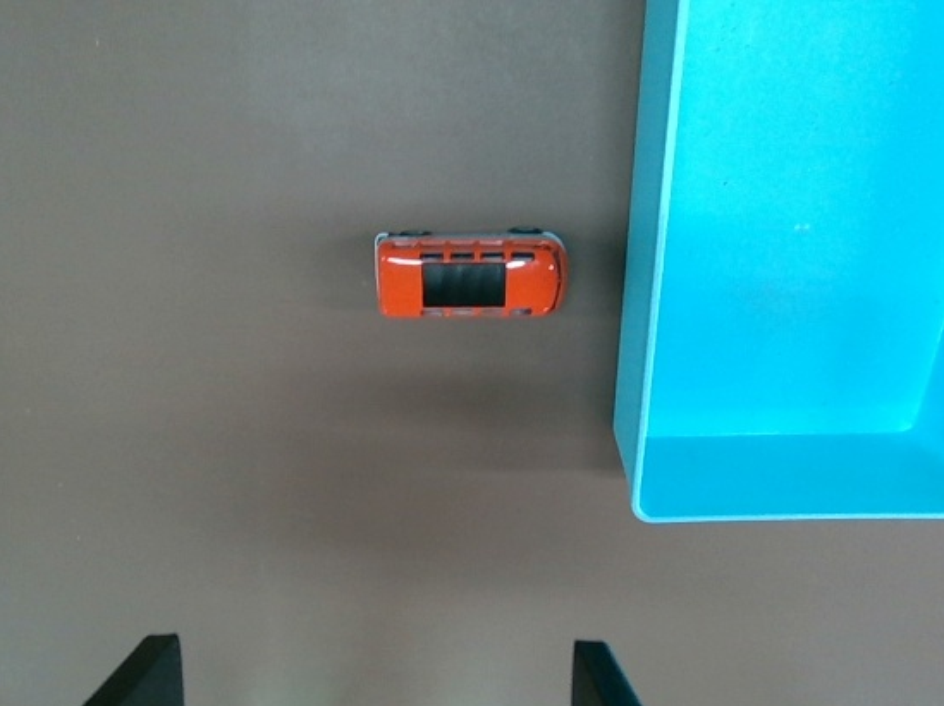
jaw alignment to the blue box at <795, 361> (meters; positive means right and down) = (0.277, -0.062)
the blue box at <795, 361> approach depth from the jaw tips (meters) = 0.316
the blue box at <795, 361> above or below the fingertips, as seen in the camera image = above
